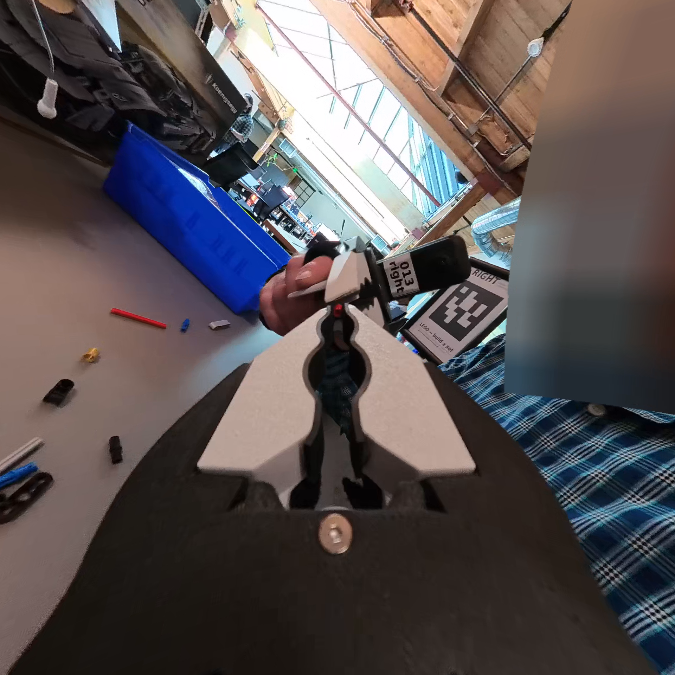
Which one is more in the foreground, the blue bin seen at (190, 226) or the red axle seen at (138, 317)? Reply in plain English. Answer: Of the two, the blue bin seen at (190, 226) and the red axle seen at (138, 317), the one nearest the camera is the red axle.
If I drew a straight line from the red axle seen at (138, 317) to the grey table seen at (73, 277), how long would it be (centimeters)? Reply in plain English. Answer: Straight-line distance, the red axle seen at (138, 317) to the grey table seen at (73, 277): 5.9 cm.
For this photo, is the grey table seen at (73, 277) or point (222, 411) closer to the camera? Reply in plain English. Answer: Comparing the grey table seen at (73, 277) with point (222, 411), the nearer to the camera is point (222, 411).
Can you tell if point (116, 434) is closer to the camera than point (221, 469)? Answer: no
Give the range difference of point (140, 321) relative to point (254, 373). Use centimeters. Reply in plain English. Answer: Point (140, 321) sits deeper in the scene than point (254, 373), by 18.1 cm.
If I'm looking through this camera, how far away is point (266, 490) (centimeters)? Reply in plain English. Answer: The range from the camera to point (266, 490) is 5.8 cm.
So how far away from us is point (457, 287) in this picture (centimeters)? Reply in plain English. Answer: From the lens, point (457, 287) is about 81.8 cm away.
